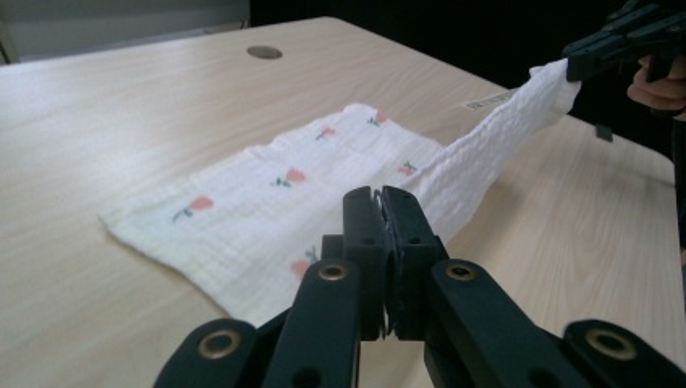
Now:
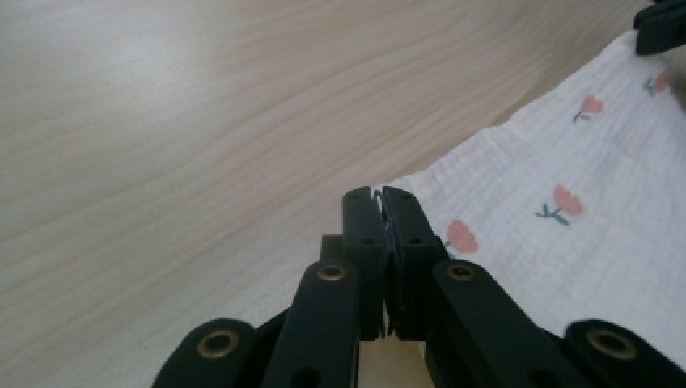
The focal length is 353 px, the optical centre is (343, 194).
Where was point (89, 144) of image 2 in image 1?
[47, 193]
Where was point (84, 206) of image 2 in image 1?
[41, 224]
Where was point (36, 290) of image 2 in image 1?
[7, 265]
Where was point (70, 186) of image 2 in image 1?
[32, 214]
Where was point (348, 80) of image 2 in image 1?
[226, 146]
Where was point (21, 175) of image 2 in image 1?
[3, 210]
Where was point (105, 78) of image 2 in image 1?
[61, 157]
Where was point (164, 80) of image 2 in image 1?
[99, 155]
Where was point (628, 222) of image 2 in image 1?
hidden
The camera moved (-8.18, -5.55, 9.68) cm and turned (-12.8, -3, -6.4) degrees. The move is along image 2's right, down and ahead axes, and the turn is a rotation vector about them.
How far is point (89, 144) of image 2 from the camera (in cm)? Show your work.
In image 1: (47, 193)
Lens distortion: small
Corrected for the turn = (47, 193) rotated by (12.8, 3, 6.4) degrees = (74, 82)
Parallax in y = 82 - 144 = -62 px
Pixels from centre = 82 - 194 = -112 px
Depth = (focal length × move down - pixels from centre × move ahead) / parallax = (353 × (-5.55) - (-112) × 9.68) / (-62) = (-1959.15 - (-1084.16)) / (-62) = -874.99 / (-62) = 14.1 cm
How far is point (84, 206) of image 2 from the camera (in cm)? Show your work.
In image 1: (41, 224)
Lens distortion: small
Corrected for the turn = (41, 224) rotated by (12.8, 3, 6.4) degrees = (70, 113)
Parallax in y = 113 - 206 = -93 px
Pixels from centre = 113 - 194 = -81 px
Depth = (focal length × move down - pixels from centre × move ahead) / parallax = (353 × (-5.55) - (-81) × 9.68) / (-93) = (-1959.15 - (-784.08)) / (-93) = -1175.07 / (-93) = 12.6 cm
